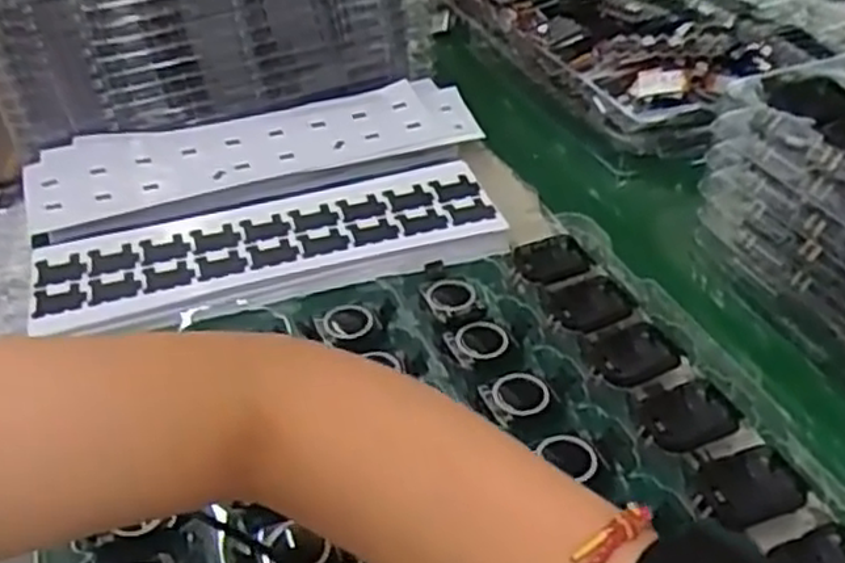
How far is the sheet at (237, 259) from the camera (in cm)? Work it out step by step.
Edge pixels: (29, 299), (490, 202)
Actual size ≈ 30.7 cm
Apparent size = sqrt((490 - 29)^2 + (299 - 202)^2) = 471 px
Focal length ≈ 910 px
Depth = focal length * actual size / apparent size = 910 * 30.7 / 471 = 59.3 cm
